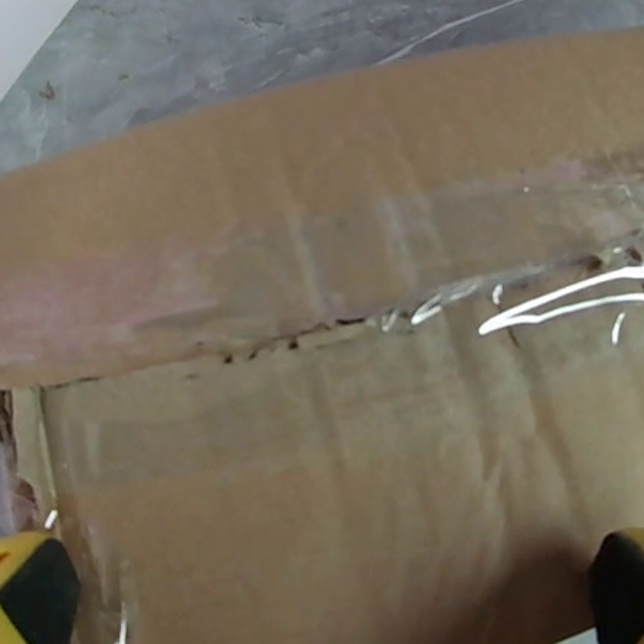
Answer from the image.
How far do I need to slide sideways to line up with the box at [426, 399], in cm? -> About 1.4 cm right, I think.
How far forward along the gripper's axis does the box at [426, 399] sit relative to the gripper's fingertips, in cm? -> Estimated 3.1 cm.
